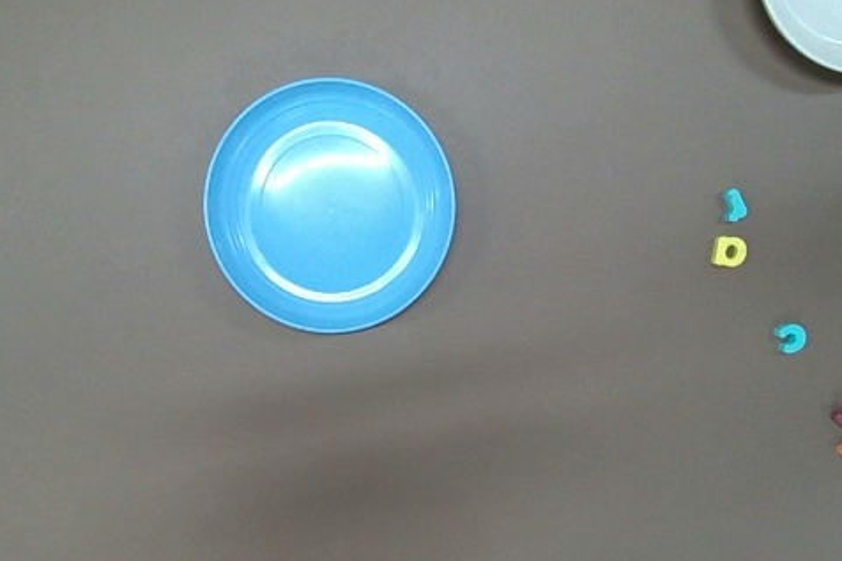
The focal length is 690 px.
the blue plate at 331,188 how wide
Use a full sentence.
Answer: The real-world width of the blue plate at 331,188 is close to 19.8 centimetres.
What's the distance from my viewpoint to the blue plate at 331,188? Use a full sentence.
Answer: Measured from the camera, the blue plate at 331,188 is 55.5 centimetres away.
